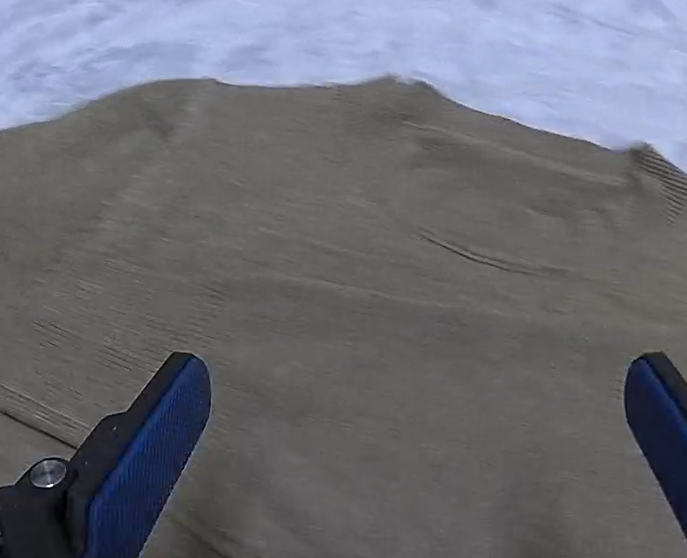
range to the tan sweater located at (410, 314): 0.202 m
range to point (305, 401): 0.186 m
range to point (623, 247): 0.212 m
range to point (462, 111): 0.256 m
range to point (243, 489): 0.165 m
range to point (219, 283): 0.211 m
